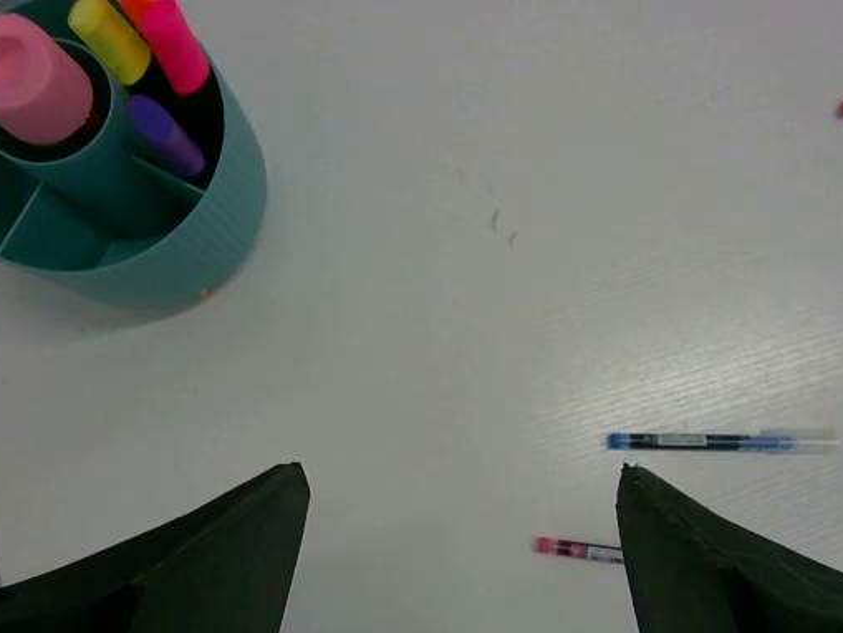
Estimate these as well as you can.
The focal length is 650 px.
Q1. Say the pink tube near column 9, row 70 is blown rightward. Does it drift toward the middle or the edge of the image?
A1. the middle

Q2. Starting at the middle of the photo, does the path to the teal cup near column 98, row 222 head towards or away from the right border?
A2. away from

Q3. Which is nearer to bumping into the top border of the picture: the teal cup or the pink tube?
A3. the pink tube

